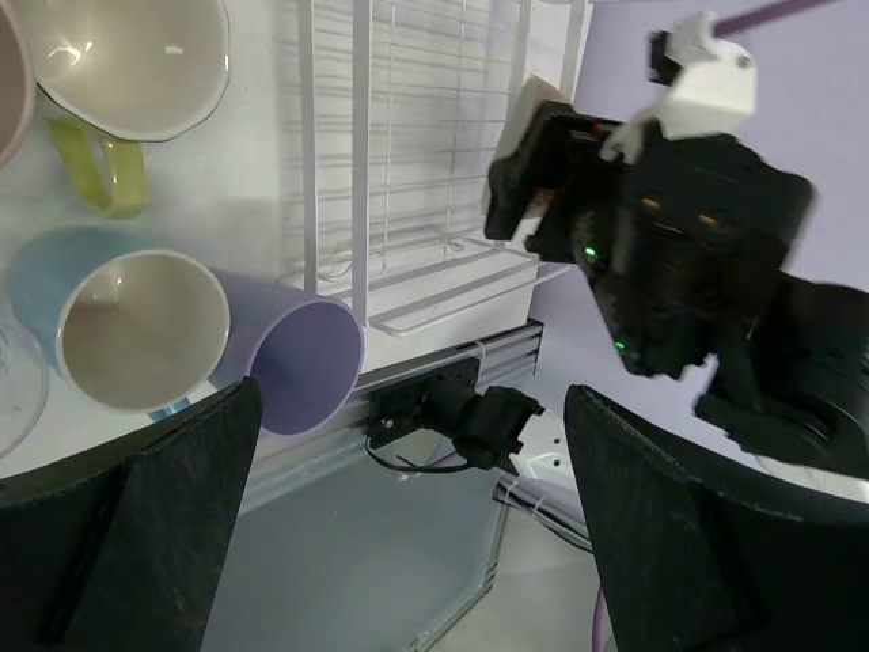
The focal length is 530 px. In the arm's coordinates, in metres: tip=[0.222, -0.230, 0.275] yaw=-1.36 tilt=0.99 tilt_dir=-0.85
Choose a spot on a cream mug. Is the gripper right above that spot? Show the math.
Cream mug: pixel (131, 71)
Going straight down, the gripper lands at: (78, 242)
Offset right in the picture ≈ 0.042 m
Offset up in the picture ≈ 0.080 m
Picture right, in the arm's axes = (cos(yaw), sin(yaw)) = (cos(-1.36), sin(-1.36)) = (0.209, -0.978)
Picture up, in the arm's axes = (-sin(yaw), cos(yaw)) = (0.978, 0.209)
Move = offset right · picture right + offset up · picture up = 0.042 · (0.209, -0.978) + 0.080 · (0.978, 0.209) = (0.087, -0.024) m
New position = tip + move = (0.222, -0.230) + (0.087, -0.024) = (0.309, -0.254) m
Length of the move = √(0.087² + (-0.024)²) = 0.090 m
Lined up (within 0.02 m)? 0.090 ≥ 0.02, so no
